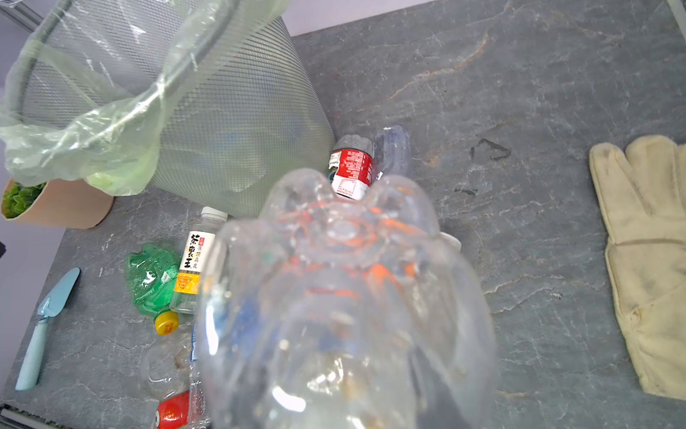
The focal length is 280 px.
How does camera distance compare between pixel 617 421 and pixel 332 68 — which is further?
pixel 332 68

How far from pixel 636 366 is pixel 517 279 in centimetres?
11.4

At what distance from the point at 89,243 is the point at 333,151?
570 mm

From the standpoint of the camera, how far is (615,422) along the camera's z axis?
0.918ft

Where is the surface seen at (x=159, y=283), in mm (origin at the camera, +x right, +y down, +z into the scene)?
(-301, 104, 458)

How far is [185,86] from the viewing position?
17.8 centimetres

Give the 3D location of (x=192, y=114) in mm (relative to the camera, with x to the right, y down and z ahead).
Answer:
(-117, -73, 208)

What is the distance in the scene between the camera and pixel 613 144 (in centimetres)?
32.8

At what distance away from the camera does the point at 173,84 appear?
0.17m

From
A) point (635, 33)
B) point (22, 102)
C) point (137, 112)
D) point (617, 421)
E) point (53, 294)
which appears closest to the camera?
point (137, 112)

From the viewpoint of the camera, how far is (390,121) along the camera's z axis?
0.44 m

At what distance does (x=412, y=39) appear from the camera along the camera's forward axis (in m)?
0.47

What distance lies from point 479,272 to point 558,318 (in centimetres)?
8.4

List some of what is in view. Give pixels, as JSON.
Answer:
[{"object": "clear bottle", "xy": [344, 299]}, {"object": "pale glove", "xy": [675, 264]}]

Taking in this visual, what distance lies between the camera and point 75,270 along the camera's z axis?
22.19 inches

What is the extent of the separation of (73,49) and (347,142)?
12.84 inches

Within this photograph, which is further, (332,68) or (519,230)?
(332,68)

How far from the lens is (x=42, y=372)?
51.9 centimetres
